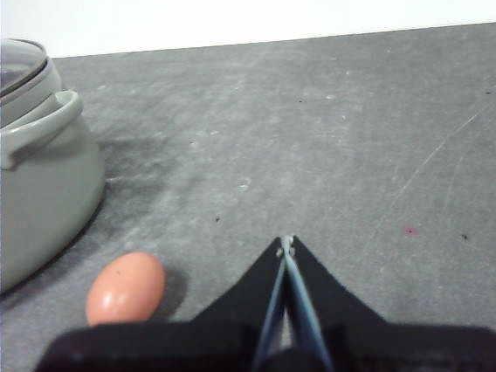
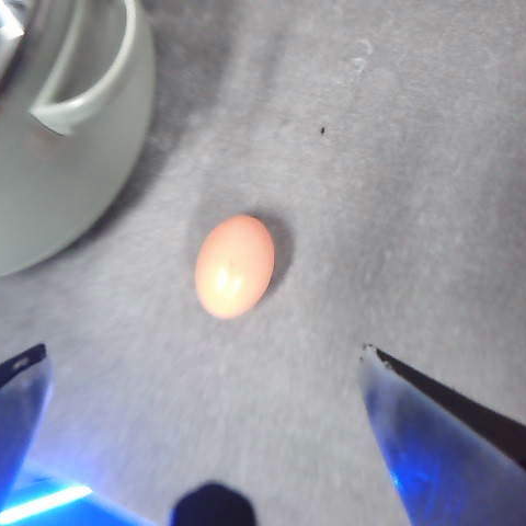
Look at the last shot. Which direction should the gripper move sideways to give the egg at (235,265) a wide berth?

left

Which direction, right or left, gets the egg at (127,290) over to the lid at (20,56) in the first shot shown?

left

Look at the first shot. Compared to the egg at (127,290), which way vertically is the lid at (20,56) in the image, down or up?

up

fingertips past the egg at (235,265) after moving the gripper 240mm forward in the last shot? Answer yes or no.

yes

